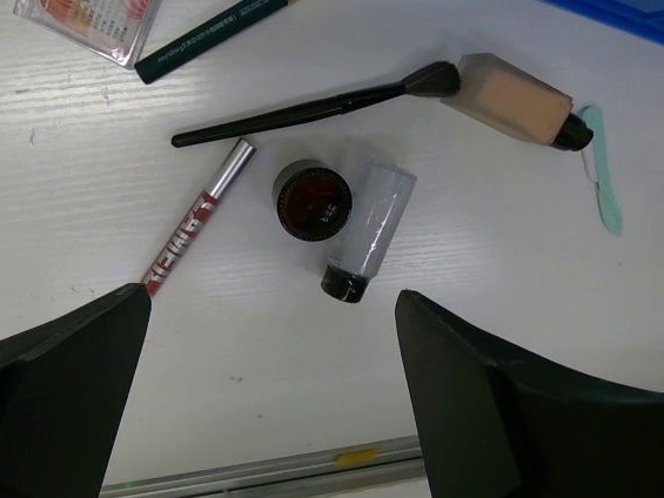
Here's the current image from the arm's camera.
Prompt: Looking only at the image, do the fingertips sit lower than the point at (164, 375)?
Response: No.

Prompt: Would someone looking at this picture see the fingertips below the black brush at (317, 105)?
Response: Yes.

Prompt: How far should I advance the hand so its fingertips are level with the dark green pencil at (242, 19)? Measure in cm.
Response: 17.4 centimetres.

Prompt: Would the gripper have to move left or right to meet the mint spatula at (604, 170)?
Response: Right.

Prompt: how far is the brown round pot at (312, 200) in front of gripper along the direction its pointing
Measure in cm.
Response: 11.2 centimetres.

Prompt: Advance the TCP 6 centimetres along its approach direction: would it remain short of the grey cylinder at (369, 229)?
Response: Yes.

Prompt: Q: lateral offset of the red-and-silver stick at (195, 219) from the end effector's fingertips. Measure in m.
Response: Left by 0.052 metres.

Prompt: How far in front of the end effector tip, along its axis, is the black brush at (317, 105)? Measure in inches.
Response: 6.2 inches.

